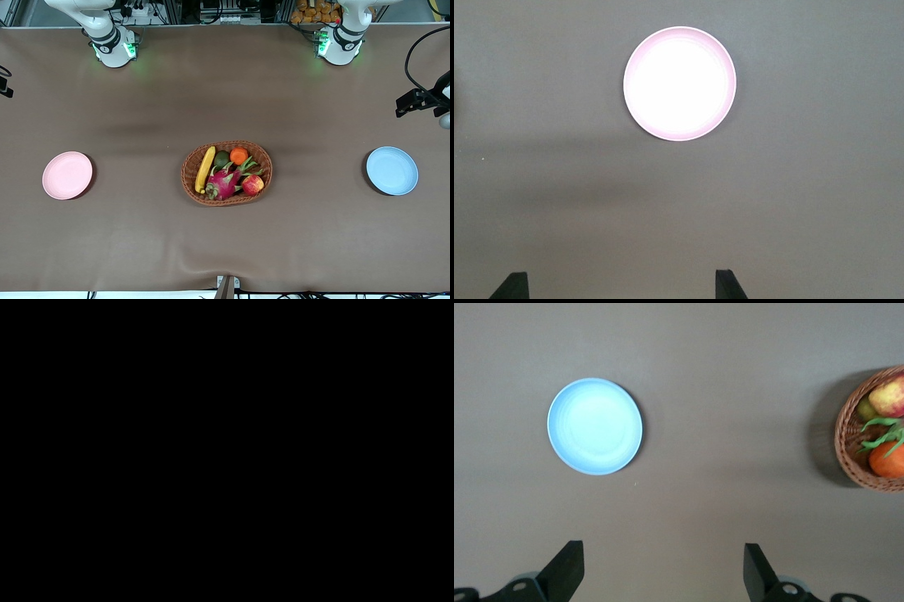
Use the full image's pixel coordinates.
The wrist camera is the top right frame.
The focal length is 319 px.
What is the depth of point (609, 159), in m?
0.615
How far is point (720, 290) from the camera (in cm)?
14.1
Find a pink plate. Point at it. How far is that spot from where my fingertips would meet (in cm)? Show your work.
Where the fingertips would meet: at (622, 275), depth ~ 16.4 cm
Pink plate: at (679, 83), depth ~ 56.6 cm
Forward = object depth - fingertip depth = 56.6 - 16.4 = 40.2 cm
Right of the fingertips ~ 7.5 cm
Down from the fingertips ~ -19.7 cm
Distance = sqrt(forward**2 + right**2 + down**2) = sqrt(40.2**2 + 7.5**2 + (-19.7)**2) = 45.4 cm
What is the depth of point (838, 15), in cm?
54.0
